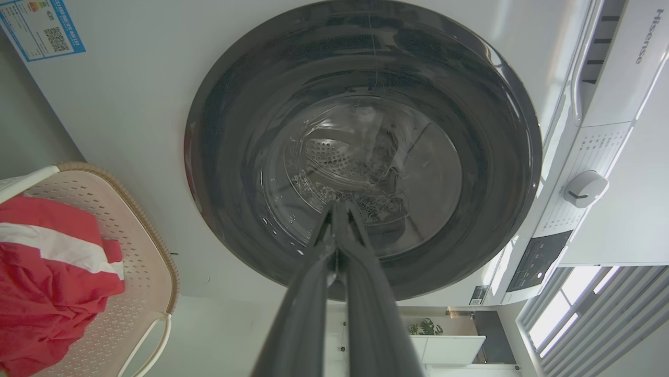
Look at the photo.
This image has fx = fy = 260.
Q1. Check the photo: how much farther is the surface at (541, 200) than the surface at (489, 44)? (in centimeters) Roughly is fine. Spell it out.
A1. Twelve centimetres

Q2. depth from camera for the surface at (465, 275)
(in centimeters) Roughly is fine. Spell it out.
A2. Forty-one centimetres

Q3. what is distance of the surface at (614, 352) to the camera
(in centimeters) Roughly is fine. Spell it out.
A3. One hundred eighty-three centimetres

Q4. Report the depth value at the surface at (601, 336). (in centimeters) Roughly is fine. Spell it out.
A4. One hundred ninety-two centimetres

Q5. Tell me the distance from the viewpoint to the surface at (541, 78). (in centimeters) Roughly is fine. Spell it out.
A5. Twenty-eight centimetres

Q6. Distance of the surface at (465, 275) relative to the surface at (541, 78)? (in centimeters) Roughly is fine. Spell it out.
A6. Twenty-nine centimetres

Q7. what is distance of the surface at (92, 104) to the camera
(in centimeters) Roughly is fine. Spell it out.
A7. Thirty-three centimetres

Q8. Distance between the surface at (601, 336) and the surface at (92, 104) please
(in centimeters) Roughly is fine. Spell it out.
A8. Three hundred sixteen centimetres

